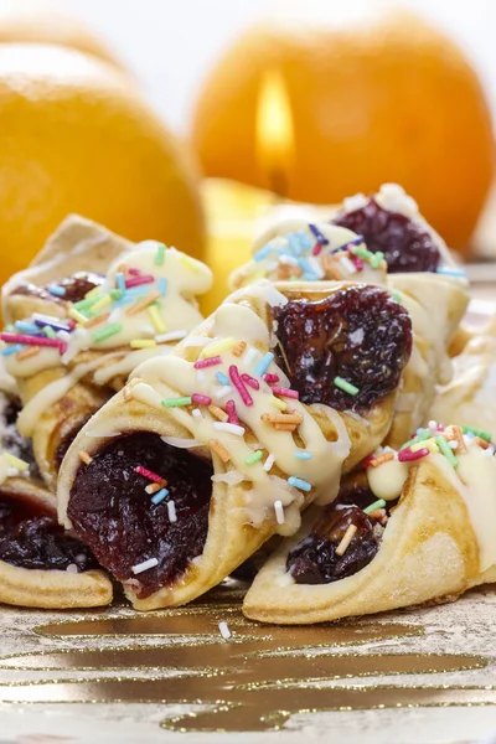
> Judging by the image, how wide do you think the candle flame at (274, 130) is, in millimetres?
Around 9 millimetres.
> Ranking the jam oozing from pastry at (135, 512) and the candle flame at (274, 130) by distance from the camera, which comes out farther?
The candle flame.
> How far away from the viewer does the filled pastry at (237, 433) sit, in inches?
Around 11.6 inches.
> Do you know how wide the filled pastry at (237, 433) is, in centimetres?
Around 3.6 centimetres.
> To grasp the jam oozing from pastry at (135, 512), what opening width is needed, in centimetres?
Around 2.6 centimetres.
